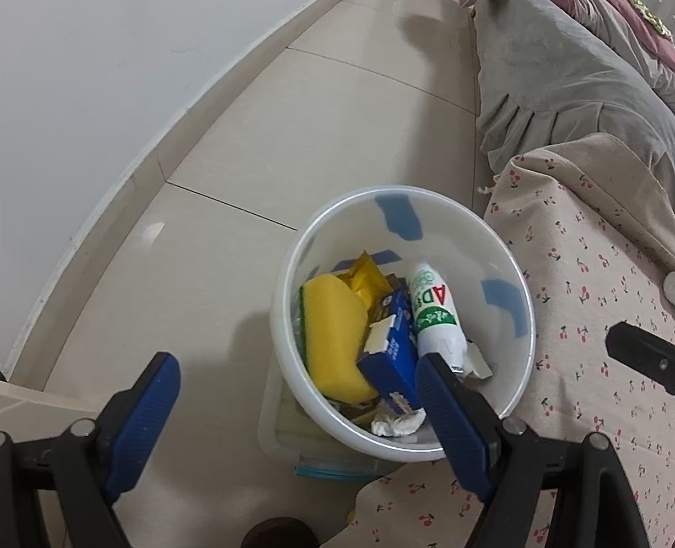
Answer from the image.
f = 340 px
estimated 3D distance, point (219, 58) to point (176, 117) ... 16.7 centimeters.
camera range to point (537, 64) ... 43.7 centimeters.
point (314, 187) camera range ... 60.9 centimeters.
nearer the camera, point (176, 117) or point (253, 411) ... Point (253, 411).
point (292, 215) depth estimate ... 57.4 centimeters.
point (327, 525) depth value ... 38.5 centimeters.
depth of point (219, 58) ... 54.8 centimeters.
